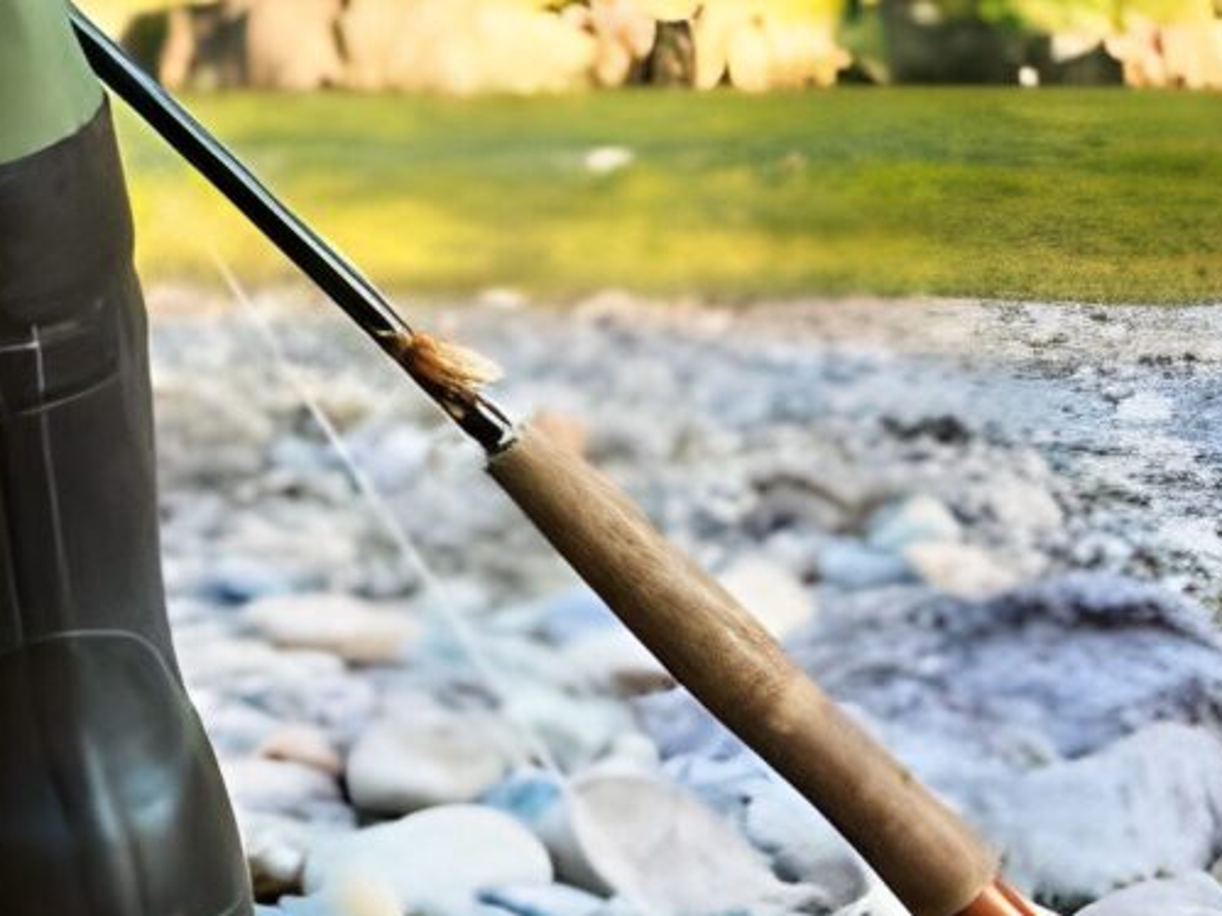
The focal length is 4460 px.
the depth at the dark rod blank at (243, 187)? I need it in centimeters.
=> 129.2cm
